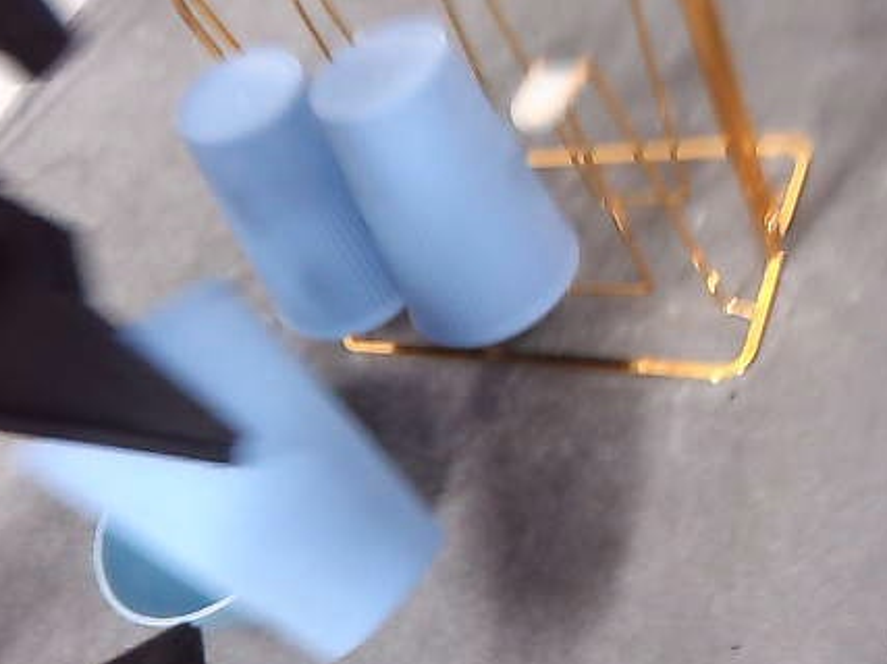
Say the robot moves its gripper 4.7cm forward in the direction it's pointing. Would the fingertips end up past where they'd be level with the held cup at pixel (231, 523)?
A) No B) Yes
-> A) No
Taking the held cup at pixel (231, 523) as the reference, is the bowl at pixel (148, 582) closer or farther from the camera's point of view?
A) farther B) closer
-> A) farther
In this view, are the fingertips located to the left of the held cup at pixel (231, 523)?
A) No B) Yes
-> A) No
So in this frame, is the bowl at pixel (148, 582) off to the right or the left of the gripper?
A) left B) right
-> A) left
